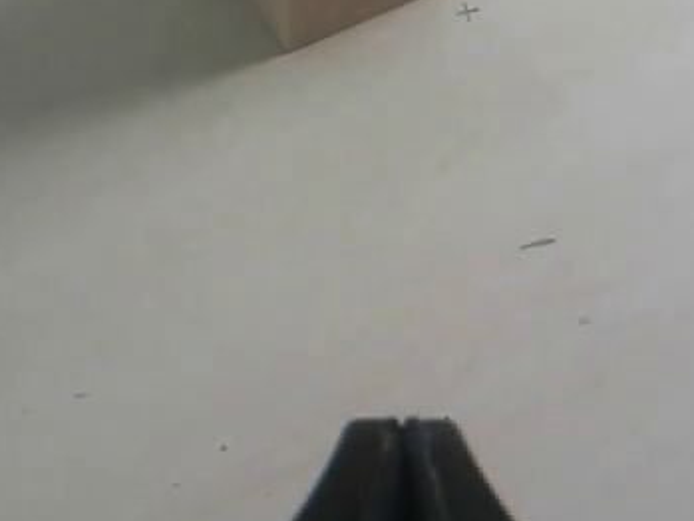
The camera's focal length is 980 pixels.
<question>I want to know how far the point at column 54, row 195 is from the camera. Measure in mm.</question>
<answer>346</answer>
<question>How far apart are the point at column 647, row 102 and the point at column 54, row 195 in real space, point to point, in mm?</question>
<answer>225</answer>
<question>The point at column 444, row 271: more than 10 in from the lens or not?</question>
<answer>Yes.</answer>
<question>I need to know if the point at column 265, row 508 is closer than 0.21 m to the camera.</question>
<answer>No.</answer>
